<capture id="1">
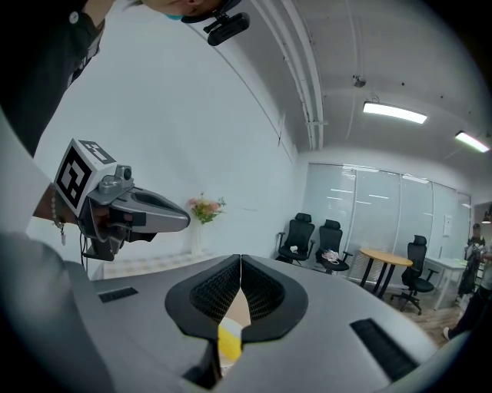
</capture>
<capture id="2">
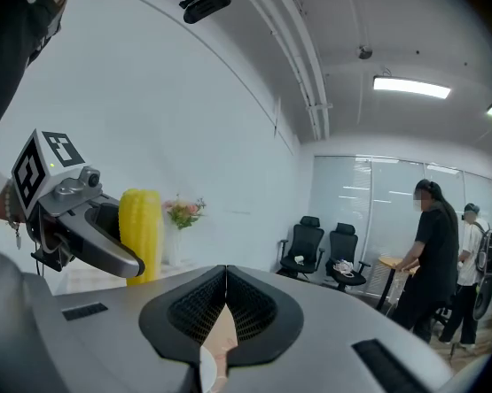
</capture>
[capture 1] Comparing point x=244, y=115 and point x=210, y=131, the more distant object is point x=244, y=115.
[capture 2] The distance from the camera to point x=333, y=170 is 222.0 centimeters.
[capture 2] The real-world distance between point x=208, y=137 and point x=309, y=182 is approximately 216.0 centimeters.
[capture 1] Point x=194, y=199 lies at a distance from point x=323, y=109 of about 303.5 centimeters.
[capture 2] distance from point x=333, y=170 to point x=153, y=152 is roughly 264.7 centimeters
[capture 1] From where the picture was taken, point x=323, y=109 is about 187.1 centimeters away.
